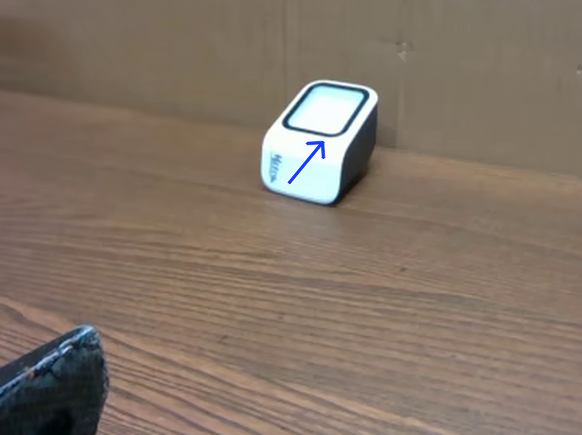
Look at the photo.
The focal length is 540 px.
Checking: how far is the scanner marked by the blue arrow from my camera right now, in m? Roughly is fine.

0.52

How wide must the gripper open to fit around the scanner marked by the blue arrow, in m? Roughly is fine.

0.11

